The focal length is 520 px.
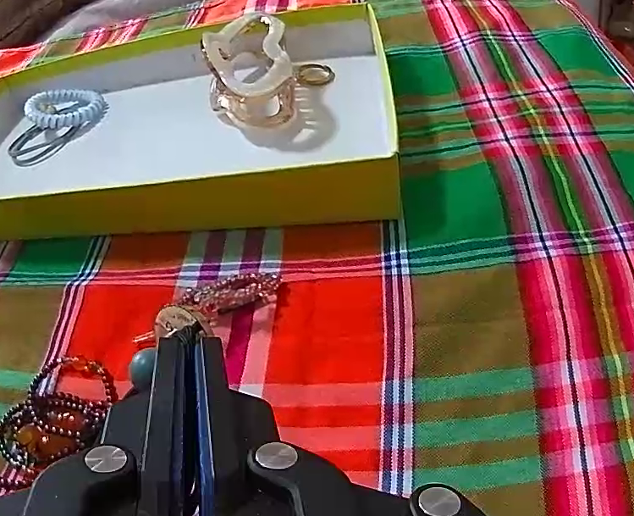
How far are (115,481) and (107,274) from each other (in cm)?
16.3

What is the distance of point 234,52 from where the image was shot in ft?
0.875

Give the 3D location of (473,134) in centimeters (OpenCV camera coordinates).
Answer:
(7.9, -5.8, 24.4)

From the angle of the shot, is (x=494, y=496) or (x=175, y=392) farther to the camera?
(x=494, y=496)

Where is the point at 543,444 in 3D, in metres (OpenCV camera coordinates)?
(0.076, 0.059, 0.150)

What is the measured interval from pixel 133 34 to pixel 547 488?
420 mm

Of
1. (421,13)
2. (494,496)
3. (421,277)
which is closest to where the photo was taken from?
(494,496)

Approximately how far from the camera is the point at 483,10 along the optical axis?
12.67 inches

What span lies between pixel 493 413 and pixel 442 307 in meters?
0.044

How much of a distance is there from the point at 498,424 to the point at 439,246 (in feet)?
0.246

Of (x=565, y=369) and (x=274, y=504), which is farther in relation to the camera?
(x=565, y=369)

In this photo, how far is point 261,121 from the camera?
25.8cm

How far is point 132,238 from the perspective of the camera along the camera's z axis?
232 millimetres

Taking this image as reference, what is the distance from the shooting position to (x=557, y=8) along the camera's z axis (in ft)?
1.038

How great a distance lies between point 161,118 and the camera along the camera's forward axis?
29.2 cm

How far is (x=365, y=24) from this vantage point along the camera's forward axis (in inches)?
11.56

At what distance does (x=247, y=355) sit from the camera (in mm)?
186
